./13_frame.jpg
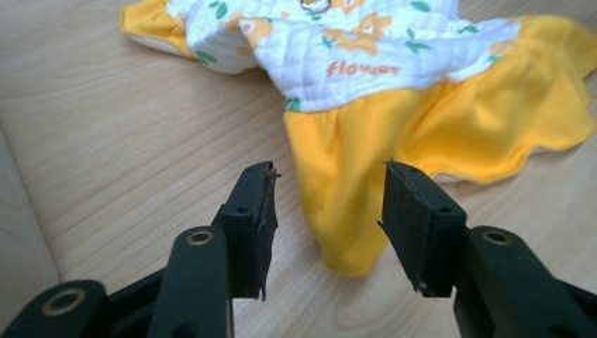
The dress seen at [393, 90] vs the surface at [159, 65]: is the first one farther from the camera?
no
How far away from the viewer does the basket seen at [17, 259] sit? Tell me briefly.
About 123 mm.
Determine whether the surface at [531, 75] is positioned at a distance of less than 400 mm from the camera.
yes
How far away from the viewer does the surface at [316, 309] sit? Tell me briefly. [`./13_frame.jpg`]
I'd say 143 mm.
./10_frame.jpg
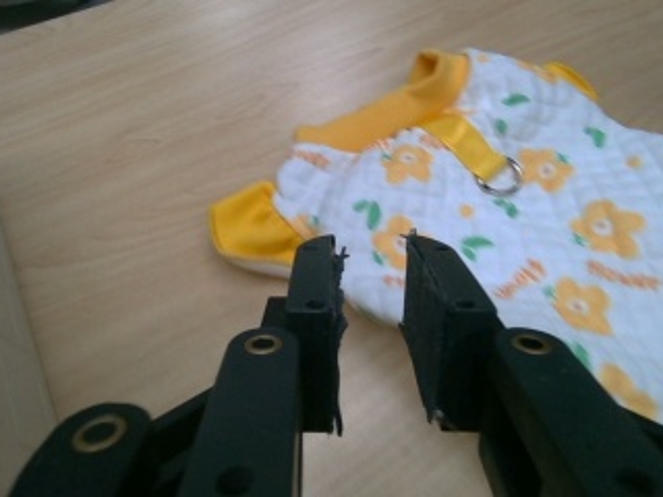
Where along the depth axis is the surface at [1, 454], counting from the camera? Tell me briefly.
Approximately 121 mm.
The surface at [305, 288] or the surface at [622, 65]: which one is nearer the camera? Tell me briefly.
That would be the surface at [305, 288].
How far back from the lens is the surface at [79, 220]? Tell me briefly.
Maybe 234 mm.
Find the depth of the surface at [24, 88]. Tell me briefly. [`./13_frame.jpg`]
205 mm from the camera.
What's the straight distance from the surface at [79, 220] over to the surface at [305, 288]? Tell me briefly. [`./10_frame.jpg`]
Best guess: 199 mm.
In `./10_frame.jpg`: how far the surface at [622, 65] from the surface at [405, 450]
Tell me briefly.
It's about 299 mm.
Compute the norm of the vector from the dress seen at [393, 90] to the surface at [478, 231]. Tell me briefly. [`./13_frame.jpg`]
Just about 89 mm.
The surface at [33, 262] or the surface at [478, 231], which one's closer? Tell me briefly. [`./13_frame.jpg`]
Looks like the surface at [478, 231].
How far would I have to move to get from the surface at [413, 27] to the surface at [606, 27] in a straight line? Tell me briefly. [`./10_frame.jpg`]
Straight line: 143 mm.
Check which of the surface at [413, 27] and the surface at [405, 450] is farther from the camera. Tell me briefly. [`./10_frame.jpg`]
The surface at [413, 27].
